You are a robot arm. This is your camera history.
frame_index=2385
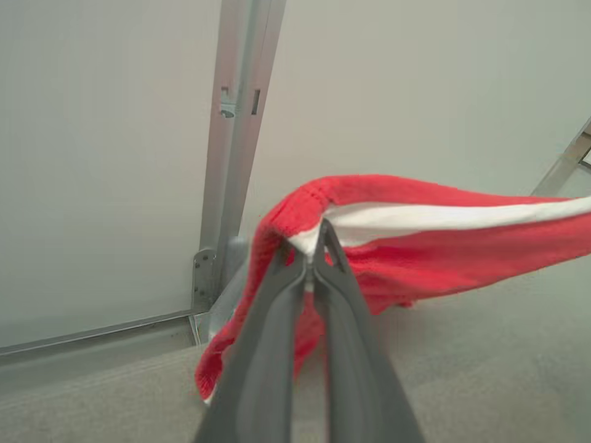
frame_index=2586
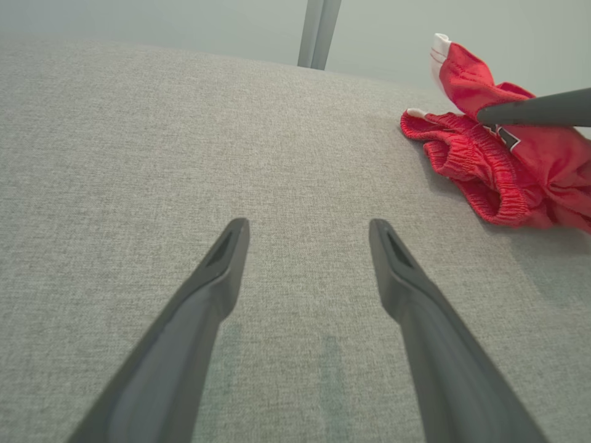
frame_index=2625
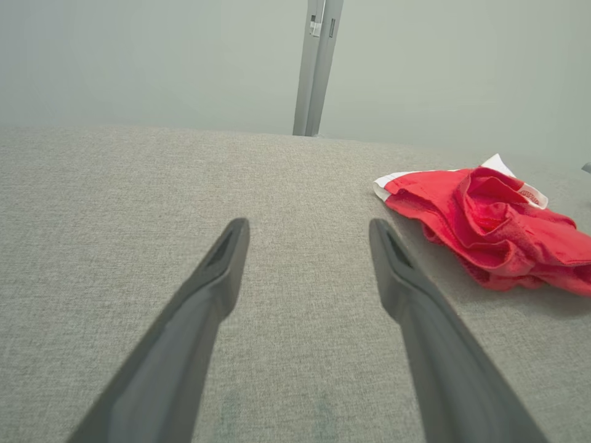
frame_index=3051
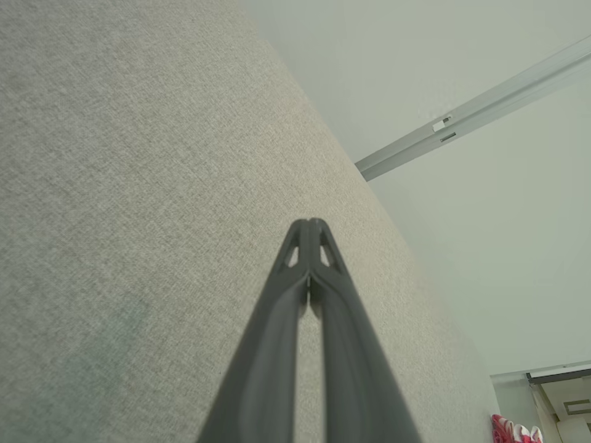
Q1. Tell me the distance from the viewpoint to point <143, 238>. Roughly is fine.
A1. I'd estimate 6 in.

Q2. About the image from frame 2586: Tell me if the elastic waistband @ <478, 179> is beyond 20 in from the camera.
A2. no

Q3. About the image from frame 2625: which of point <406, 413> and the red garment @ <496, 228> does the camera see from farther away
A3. I think the red garment @ <496, 228>.

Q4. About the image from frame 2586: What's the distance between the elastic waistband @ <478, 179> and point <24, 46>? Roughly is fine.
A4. Around 18 in.

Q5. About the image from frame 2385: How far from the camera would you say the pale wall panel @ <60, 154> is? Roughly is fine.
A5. It's about 12 in away.

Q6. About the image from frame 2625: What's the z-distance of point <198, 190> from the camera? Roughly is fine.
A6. Roughly 11 in from the viewpoint.

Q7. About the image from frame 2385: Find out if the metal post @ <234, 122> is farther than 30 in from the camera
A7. no

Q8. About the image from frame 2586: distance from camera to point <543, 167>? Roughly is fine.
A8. Roughly 8 in.

